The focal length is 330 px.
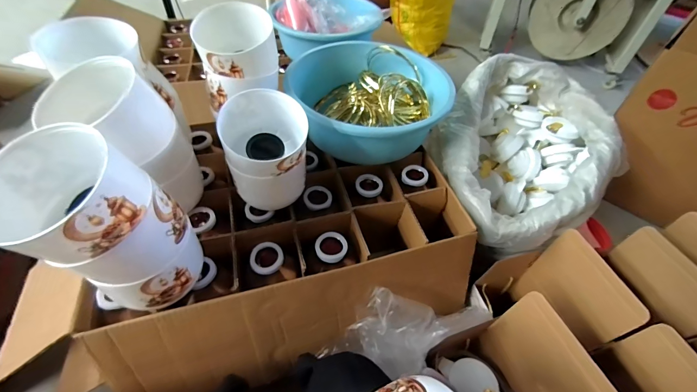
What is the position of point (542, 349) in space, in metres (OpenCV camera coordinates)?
(0.320, 0.253, 0.538)

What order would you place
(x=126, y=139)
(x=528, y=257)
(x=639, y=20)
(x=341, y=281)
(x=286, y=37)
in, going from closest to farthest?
(x=126, y=139) → (x=341, y=281) → (x=528, y=257) → (x=286, y=37) → (x=639, y=20)

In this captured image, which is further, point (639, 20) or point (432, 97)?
point (639, 20)

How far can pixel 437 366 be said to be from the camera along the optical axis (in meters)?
0.625

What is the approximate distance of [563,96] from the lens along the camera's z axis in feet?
2.777

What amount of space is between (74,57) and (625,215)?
1717 mm

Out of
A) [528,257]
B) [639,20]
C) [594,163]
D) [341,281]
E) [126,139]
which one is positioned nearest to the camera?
[126,139]

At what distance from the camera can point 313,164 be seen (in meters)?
0.743

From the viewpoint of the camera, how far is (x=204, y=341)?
55.0 centimetres

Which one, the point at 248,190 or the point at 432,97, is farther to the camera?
the point at 432,97

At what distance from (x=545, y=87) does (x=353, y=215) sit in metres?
0.630

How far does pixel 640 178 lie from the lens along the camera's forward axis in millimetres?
1344

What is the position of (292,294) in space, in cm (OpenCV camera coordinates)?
(-9.5, 16.8, 55.7)

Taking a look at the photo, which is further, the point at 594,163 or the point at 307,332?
the point at 594,163

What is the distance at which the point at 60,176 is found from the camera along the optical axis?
0.424m

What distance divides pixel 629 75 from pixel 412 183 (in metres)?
2.116

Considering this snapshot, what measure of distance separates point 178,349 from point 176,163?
1.021ft

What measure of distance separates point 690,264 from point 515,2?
1808 mm

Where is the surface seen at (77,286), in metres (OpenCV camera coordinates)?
(-0.421, 0.140, 0.506)

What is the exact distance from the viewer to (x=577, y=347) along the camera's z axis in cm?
48.7

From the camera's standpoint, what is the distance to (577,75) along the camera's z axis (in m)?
2.040

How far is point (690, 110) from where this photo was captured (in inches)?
40.53

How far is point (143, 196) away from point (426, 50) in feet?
6.770
